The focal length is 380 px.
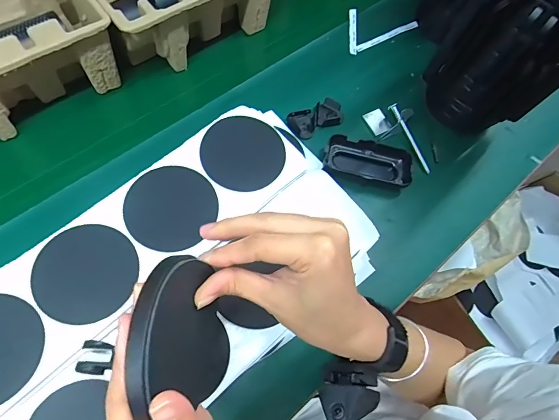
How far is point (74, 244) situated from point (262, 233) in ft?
0.765

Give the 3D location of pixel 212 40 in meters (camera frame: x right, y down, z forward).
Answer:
(-0.098, -0.248, 0.555)

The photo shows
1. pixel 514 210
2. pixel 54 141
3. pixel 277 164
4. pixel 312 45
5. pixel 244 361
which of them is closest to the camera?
pixel 244 361

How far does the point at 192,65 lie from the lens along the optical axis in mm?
540

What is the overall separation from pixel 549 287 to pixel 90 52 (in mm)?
1152

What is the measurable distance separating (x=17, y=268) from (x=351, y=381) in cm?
31.7

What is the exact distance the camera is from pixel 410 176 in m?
0.471

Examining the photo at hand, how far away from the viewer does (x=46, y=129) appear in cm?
48.5

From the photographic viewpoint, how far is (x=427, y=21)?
0.592 meters

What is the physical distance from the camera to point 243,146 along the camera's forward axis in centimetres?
43.5

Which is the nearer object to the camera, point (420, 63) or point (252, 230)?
point (252, 230)

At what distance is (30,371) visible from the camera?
32.9cm

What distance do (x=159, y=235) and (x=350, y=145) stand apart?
261mm

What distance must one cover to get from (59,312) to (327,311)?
25.8cm

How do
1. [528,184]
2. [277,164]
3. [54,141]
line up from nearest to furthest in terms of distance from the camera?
[277,164] → [54,141] → [528,184]

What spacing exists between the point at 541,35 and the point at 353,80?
0.780 ft

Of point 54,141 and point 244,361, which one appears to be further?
point 54,141

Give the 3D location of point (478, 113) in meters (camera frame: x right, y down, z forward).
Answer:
(0.257, -0.125, 0.492)

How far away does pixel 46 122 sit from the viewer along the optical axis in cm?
48.3

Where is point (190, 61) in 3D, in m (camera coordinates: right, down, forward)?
(-0.125, -0.209, 0.537)

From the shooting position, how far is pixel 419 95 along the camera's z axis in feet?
1.821

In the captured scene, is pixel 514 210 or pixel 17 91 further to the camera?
pixel 514 210

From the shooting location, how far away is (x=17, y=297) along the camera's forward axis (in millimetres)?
347
